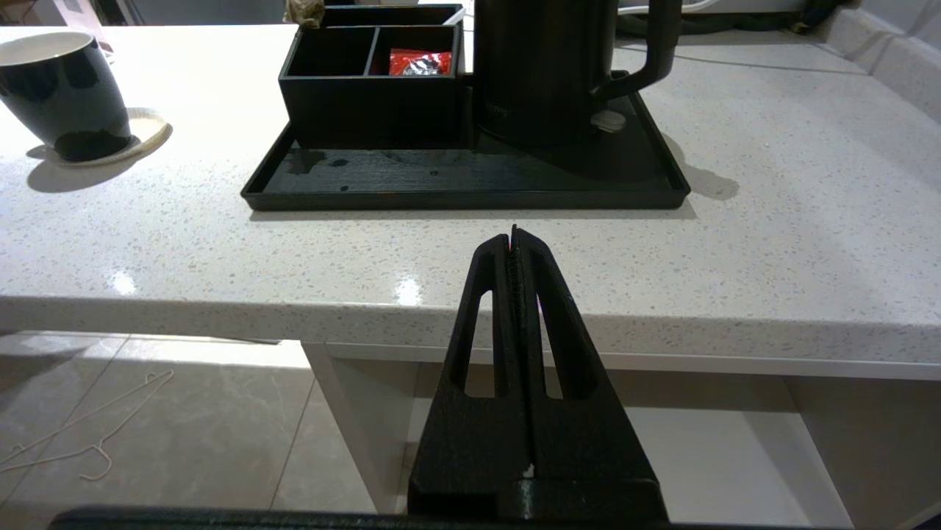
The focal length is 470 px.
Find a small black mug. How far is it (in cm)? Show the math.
Position in the image: (60, 94)
Edge pixels: (47, 33), (76, 161)
Size in the image = sqrt((76 - 47)^2 + (161 - 33)^2) = 131 px
Actual size: about 12.3 cm
Depth = focal length * actual size / size in the image = 470 * 12.3 / 131 = 44.1 cm
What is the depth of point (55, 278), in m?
0.311
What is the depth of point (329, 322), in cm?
29.5
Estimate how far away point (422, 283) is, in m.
0.295
